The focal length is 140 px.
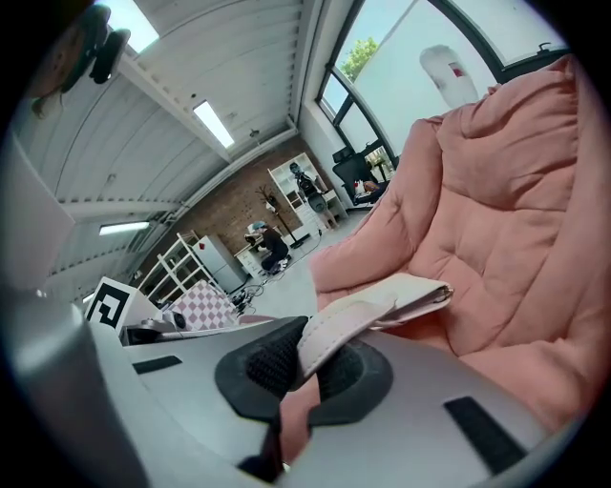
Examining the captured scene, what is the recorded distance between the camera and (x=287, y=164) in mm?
3263

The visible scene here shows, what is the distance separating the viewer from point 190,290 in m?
1.123

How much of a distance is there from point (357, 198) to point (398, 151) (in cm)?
103.8

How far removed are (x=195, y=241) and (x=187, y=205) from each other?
1037mm

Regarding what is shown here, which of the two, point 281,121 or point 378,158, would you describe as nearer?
point 378,158

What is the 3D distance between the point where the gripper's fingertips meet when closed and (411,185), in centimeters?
48.8

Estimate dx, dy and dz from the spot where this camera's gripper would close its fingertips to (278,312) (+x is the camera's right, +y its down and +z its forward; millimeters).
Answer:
(-370, 740, 1551)

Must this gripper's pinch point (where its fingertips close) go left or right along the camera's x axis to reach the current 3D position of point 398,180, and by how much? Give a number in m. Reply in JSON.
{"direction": "right", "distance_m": 0.306}

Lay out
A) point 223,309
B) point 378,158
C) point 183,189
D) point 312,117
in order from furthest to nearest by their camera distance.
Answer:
point 183,189 → point 312,117 → point 378,158 → point 223,309

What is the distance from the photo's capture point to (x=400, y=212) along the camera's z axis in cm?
42.5

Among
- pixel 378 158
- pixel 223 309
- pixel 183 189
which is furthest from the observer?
pixel 183 189

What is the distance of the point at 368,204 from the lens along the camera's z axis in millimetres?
2807

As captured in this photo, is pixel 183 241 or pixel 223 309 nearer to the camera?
pixel 223 309

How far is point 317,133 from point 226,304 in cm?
354.2

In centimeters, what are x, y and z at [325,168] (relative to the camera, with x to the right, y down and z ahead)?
(41.4, -207.4, 350.4)

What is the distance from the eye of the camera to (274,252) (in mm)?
2644

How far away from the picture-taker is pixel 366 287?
0.486 m

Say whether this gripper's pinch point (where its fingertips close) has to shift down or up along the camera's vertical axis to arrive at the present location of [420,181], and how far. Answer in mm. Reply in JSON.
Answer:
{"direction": "up", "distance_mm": 251}

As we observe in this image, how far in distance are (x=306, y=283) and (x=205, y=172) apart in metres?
3.620

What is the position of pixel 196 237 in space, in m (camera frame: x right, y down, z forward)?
(-3.156, -0.264, 3.444)

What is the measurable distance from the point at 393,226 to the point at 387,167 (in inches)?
87.37

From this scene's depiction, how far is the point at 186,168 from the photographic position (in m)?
2.286

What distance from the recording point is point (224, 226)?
11.765 feet

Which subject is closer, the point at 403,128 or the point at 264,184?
the point at 403,128

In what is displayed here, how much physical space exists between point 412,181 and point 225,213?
4.111 meters

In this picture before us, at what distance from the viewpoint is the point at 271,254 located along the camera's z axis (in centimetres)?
263.1

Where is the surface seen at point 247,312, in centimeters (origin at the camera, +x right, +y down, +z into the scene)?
(-95.0, 100.6, 203.1)
